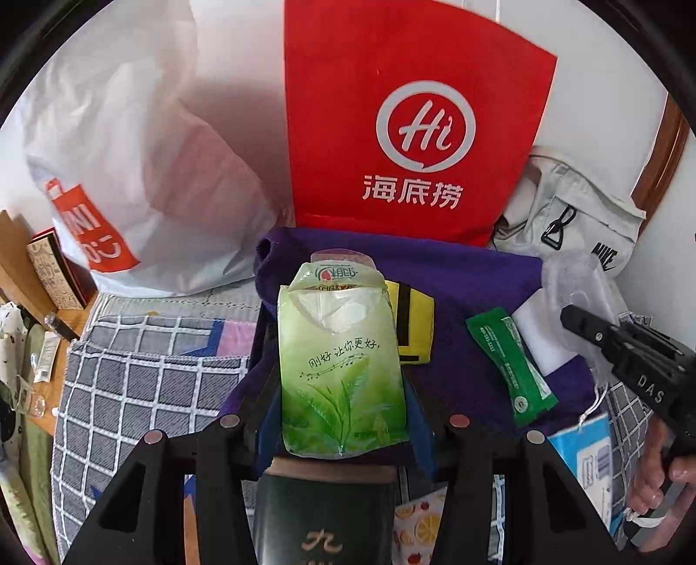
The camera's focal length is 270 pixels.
If the camera swivels sideways, in which direction, right or left, is the white Miniso bag at pixel (163, 212) lost before it is ever centred?
A) right B) left
Answer: A
Suppose a toy car drives from the white Miniso bag at pixel (163, 212) straight to the photo's right side. Does it have to cross the middle of the photo?
A) no B) yes
Answer: B
If the purple towel at pixel (467, 281) were shoved to the left across the picture, would it head toward the middle or the edge?
A) the middle B) the edge
Answer: A
